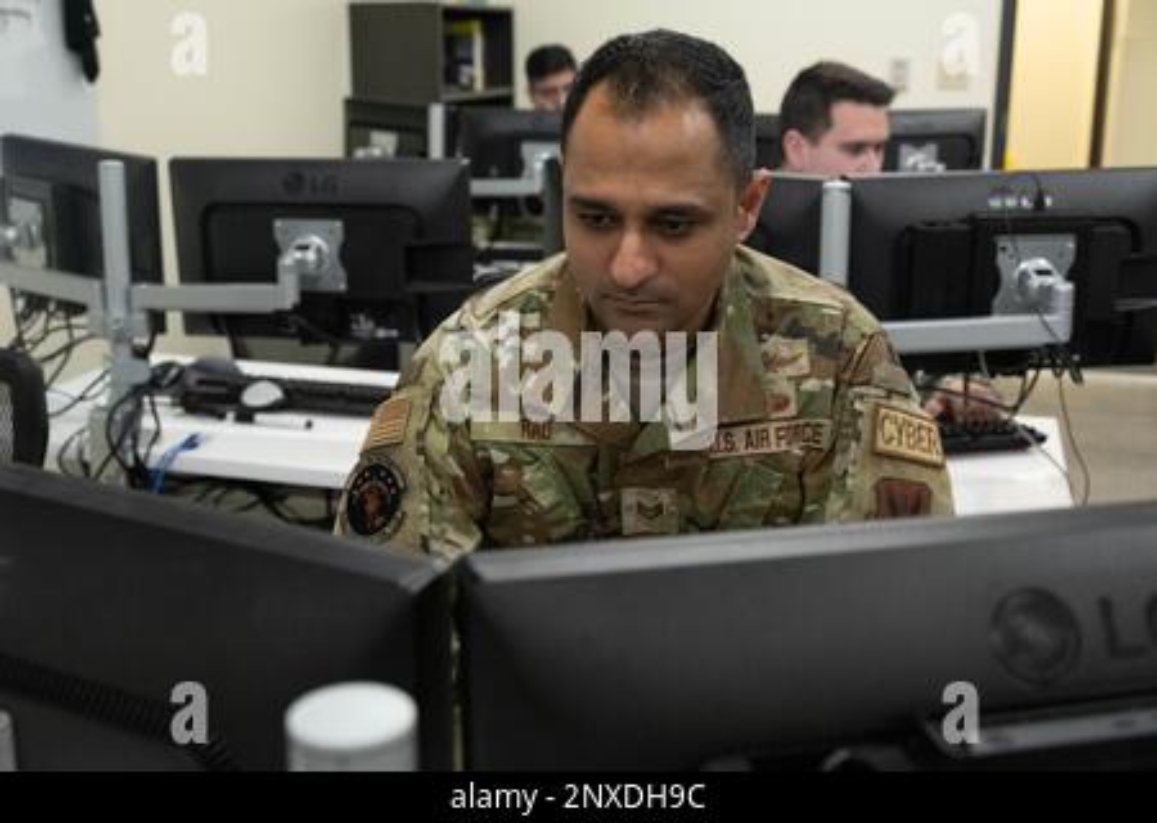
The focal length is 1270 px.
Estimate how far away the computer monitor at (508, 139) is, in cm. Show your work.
Edges: (458, 142), (559, 142)
True size ≈ 27.7 cm
Apparent size = 559 - 458 = 101 px
Distance from the camera = focal length · true size / apparent size = 1270 · 27.7 / 101 = 348.3 cm
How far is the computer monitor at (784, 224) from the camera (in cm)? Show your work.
Edges: (802, 175), (802, 270)
True size ≈ 14.5 cm
Apparent size = 270 - 175 = 95 px
Distance from the camera = focal length · true size / apparent size = 1270 · 14.5 / 95 = 193.8 cm
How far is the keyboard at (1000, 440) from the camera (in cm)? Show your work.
Edges: (941, 440), (1046, 434)
True size ≈ 18.4 cm
Apparent size = √((1046 - 941)² + (440 - 434)²) = 105 px
Distance from the camera = focal length · true size / apparent size = 1270 · 18.4 / 105 = 222.6 cm
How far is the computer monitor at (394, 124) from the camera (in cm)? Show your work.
Edges: (344, 126), (459, 129)
True size ≈ 30.9 cm
Apparent size = √((459 - 344)² + (129 - 126)²) = 115 px
Distance from the camera = focal length · true size / apparent size = 1270 · 30.9 / 115 = 341.2 cm
